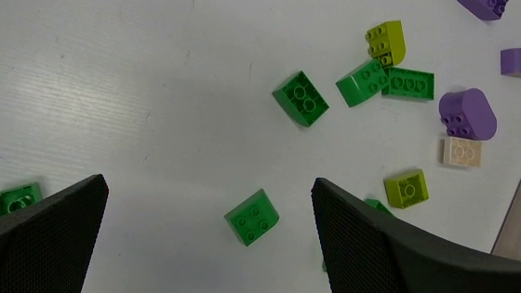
Q: how far ahead of the gripper tips is the stray green brick along its axis
a: 9.8 inches
b: 4.8 inches
c: 19.9 inches
d: 2.4 inches
A: d: 2.4 inches
Q: Should the end effector go left or right so it's aligned with the stray green brick?
a: left
b: right
A: a: left
